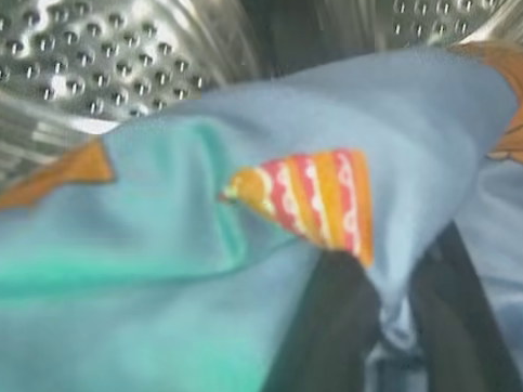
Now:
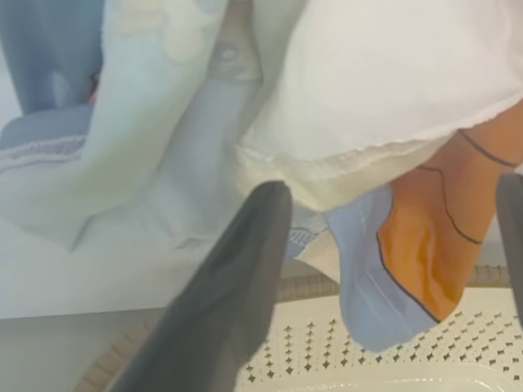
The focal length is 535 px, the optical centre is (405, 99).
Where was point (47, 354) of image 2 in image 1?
out of view
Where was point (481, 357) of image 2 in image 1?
out of view
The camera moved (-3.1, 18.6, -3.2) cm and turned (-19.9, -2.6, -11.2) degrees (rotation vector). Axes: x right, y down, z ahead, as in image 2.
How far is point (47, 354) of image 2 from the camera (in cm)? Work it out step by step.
Same point in image 1: out of view, so can't triangulate
Depth by eye ≈ 33.1 cm
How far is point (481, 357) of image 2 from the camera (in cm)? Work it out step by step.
Same point in image 1: out of view, so can't triangulate
Depth by eye ≈ 35.8 cm
